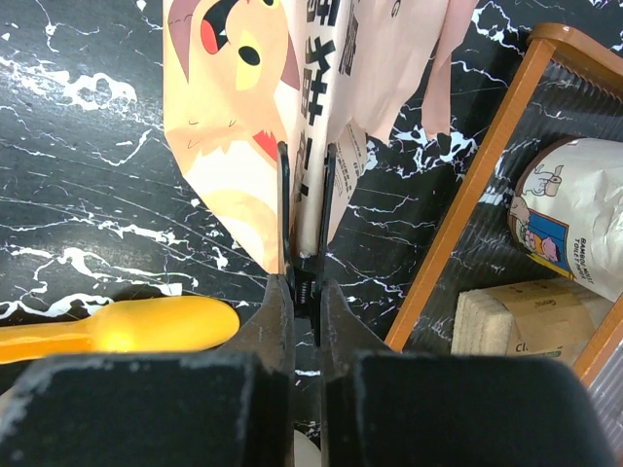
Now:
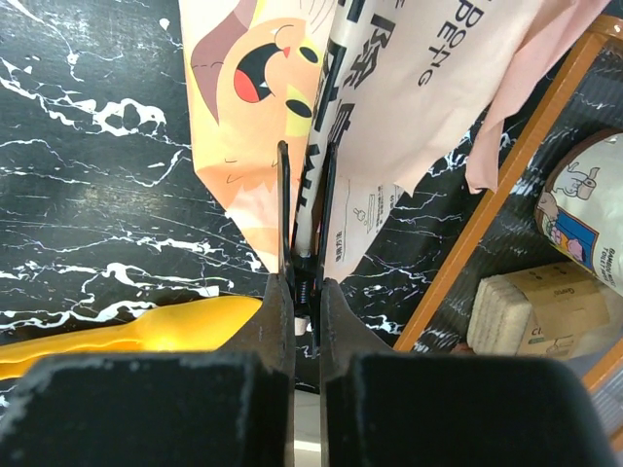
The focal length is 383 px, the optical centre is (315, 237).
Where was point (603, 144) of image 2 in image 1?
[565, 147]
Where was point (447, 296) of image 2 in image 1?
[425, 311]
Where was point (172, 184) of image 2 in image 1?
[139, 165]
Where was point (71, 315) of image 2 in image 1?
[19, 307]
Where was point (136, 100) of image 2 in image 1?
[109, 75]
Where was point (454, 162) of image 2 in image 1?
[423, 165]
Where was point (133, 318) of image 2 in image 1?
[87, 315]
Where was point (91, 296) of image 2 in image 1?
[44, 285]
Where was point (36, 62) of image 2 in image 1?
[14, 30]
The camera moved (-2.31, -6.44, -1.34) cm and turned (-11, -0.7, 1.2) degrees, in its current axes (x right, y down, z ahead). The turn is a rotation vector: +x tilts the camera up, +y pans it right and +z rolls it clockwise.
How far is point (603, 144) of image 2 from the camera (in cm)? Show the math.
Same point in image 1: (565, 147)
Lens distortion: small
With the camera's turn undone = (565, 147) rotated by (11, 0.7, -1.2) degrees = (587, 58)
Shift in y = 58 - 144 = -86 px
Pixels from centre = 58 - 237 = -179 px
Depth = (focal length × move down - pixels from centre × move ahead) / shift = (383 × (-6.44) - (-179) × (-1.34)) / (-86) = (-2466.52 - 239.86) / (-86) = -2706.38 / (-86) = 31.5 cm
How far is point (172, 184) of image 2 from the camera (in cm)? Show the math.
Same point in image 1: (139, 165)
Lens distortion: small
With the camera's turn undone = (139, 165) rotated by (11, 0.7, -1.2) degrees = (133, 90)
Shift in y = 90 - 184 = -94 px
Pixels from centre = 90 - 237 = -147 px
Depth = (focal length × move down - pixels from centre × move ahead) / shift = (383 × (-6.44) - (-147) × (-1.34)) / (-94) = (-2466.52 - 196.98) / (-94) = -2663.5 / (-94) = 28.3 cm
